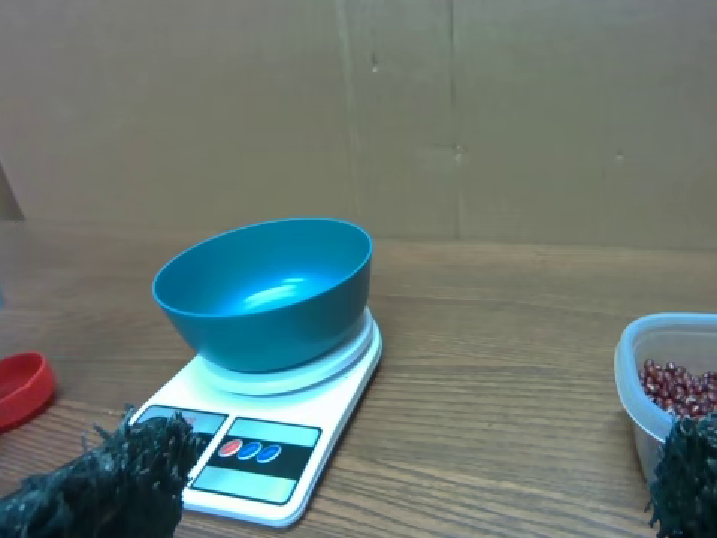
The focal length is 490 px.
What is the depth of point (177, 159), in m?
0.725
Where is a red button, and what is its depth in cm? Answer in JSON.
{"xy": [233, 446], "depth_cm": 31.8}
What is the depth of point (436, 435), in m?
0.340
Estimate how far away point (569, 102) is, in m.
0.544
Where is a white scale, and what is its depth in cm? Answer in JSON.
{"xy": [274, 417], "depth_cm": 33.6}
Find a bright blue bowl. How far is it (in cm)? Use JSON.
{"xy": [260, 292], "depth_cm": 45.0}
